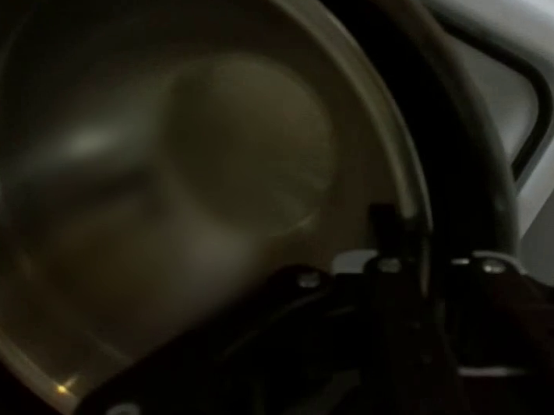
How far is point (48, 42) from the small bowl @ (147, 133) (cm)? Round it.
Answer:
4 cm
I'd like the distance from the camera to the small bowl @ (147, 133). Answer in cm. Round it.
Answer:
21 cm
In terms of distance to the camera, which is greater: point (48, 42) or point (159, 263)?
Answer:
Point (159, 263)
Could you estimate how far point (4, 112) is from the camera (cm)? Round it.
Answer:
19 cm
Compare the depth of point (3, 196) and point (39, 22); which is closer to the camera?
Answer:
Point (39, 22)
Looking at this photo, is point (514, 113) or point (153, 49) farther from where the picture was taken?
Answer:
Point (514, 113)
